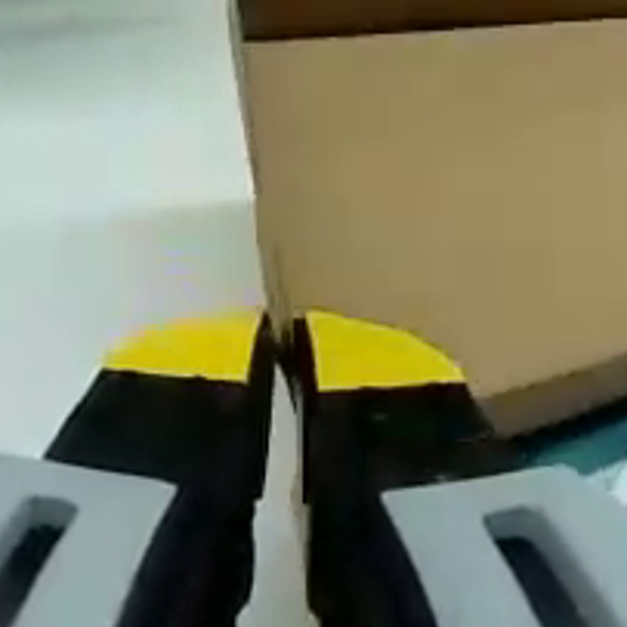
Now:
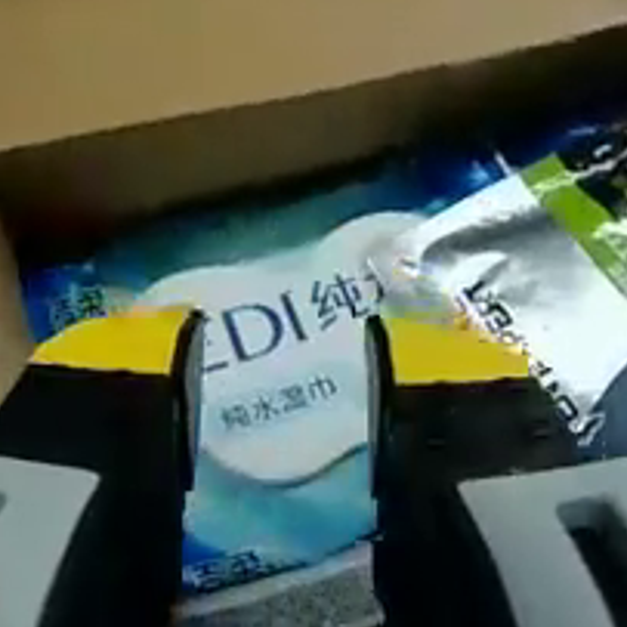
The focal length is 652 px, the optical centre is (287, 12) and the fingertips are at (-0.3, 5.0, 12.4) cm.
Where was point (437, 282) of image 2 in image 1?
out of view
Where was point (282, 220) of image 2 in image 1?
[588, 447]
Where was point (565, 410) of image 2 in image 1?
out of view
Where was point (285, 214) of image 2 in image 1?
[591, 441]
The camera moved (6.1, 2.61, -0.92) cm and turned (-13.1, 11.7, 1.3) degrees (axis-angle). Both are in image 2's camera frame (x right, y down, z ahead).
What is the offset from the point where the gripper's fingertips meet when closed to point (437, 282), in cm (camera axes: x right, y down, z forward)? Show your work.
Same point in image 1: out of view, so can't triangulate
Depth: about 18.7 cm
Right of the camera: about 4.7 cm
Down from the camera: about 8.4 cm
Offset = (right, down, depth) - fingertips = (4.7, 8.4, 18.7) - (-0.3, 5.0, 12.4) = (5.0, 3.4, 6.3) cm
Between the fingers? no
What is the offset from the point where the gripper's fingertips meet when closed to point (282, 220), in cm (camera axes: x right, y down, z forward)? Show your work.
Same point in image 1: (588, 447)
Lens distortion: too large to triangulate
Depth: about 20.1 cm
Right of the camera: about -0.1 cm
Down from the camera: about 6.6 cm
Offset = (right, down, depth) - fingertips = (-0.1, 6.6, 20.1) - (-0.3, 5.0, 12.4) = (0.2, 1.6, 7.7) cm
Between the fingers? no
